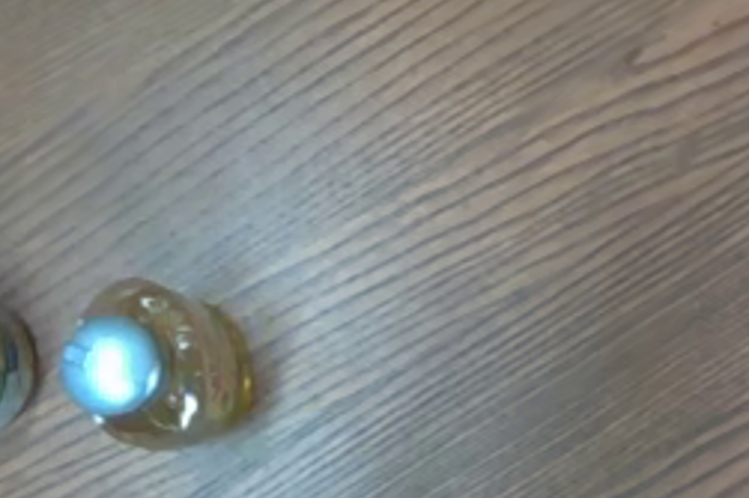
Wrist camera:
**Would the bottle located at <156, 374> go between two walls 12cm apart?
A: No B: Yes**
B

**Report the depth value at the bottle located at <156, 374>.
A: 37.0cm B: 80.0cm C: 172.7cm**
A

